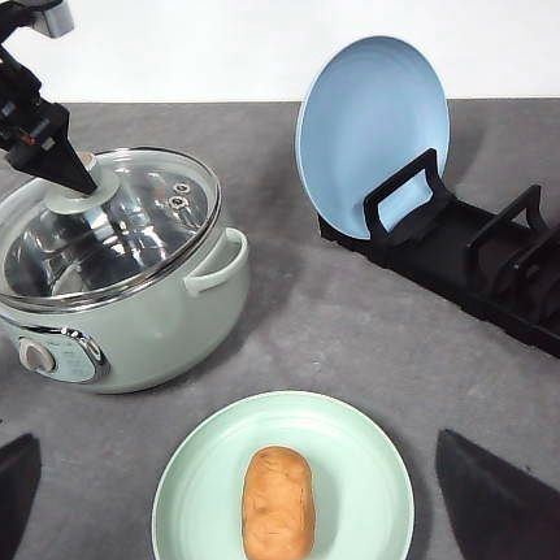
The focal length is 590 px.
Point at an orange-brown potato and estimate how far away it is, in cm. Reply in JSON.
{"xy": [277, 508], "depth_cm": 41.4}
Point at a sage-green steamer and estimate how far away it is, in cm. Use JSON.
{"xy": [150, 338], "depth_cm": 51.2}
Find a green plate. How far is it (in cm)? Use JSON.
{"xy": [202, 519], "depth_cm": 47.1}
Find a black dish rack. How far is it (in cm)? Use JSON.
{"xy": [513, 274], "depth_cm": 51.4}
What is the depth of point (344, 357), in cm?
55.8
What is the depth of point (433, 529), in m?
0.432
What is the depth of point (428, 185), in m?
0.647
